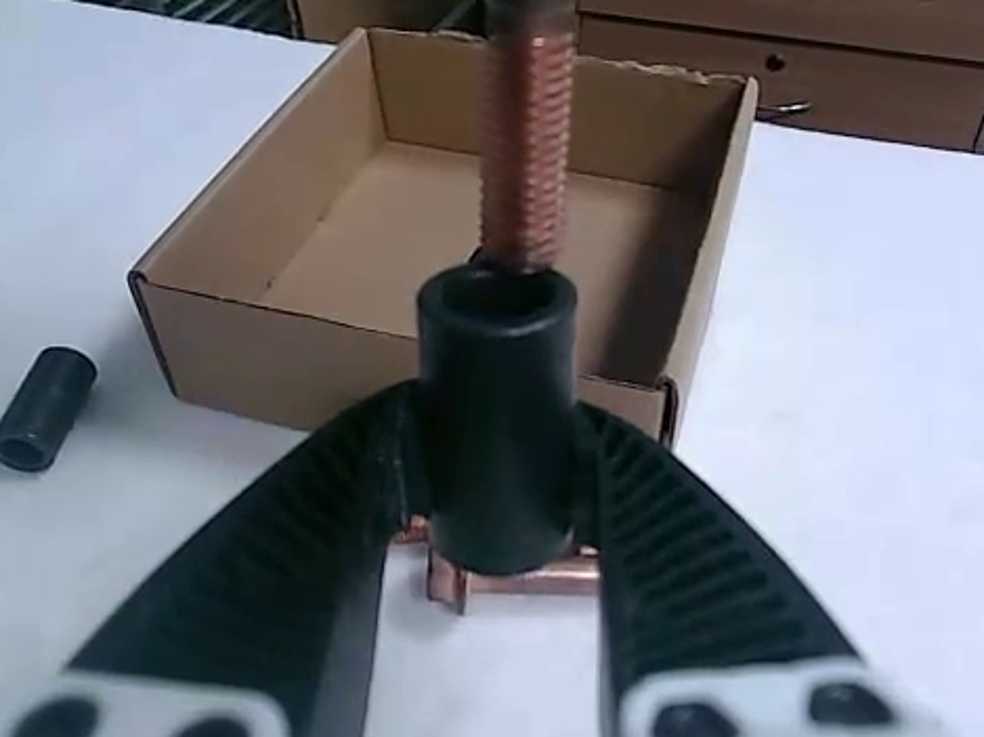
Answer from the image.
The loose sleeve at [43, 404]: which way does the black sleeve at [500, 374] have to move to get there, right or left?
left
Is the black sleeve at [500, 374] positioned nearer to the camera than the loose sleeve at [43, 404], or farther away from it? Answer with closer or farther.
closer
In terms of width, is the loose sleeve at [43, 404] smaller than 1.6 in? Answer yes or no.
yes
